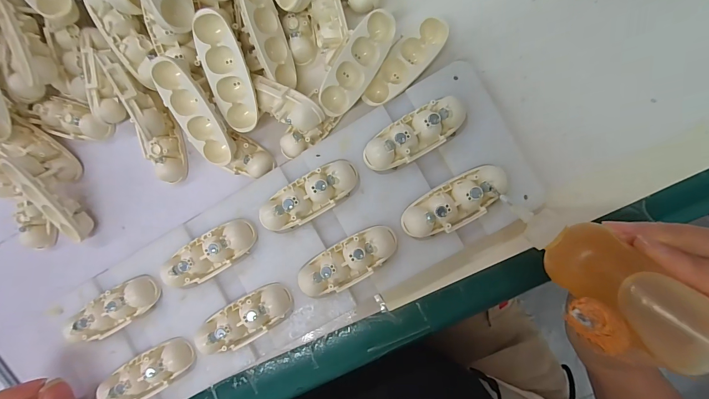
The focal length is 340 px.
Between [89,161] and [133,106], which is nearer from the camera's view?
[133,106]

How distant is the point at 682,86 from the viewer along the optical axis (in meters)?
0.205

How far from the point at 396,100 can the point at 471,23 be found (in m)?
0.074

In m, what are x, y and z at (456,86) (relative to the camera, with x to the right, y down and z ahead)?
(0.061, -0.067, 0.200)

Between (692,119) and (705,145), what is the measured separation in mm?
18

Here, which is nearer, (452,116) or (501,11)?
(452,116)

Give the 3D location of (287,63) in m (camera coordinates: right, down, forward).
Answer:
(-0.042, -0.085, 0.210)

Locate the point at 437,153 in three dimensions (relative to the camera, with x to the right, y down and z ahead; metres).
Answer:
(0.050, -0.027, 0.202)

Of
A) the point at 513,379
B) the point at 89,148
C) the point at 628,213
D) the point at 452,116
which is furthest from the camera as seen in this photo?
the point at 513,379

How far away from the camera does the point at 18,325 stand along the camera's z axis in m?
0.253

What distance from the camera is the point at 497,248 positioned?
0.707 ft

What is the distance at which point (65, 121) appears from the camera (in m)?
0.230

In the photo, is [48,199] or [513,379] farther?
[513,379]

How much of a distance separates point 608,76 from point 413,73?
0.123 meters

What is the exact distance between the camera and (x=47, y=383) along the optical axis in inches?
7.76

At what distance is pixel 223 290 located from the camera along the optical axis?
217mm

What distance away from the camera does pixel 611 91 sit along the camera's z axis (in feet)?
0.688

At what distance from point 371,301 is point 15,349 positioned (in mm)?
271

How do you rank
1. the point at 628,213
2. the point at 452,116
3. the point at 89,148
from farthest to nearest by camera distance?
the point at 89,148
the point at 628,213
the point at 452,116

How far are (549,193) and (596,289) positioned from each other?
0.233 ft

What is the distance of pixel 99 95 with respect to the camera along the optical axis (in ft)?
0.714

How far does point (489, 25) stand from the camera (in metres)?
0.216

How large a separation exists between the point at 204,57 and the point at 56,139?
0.139 metres
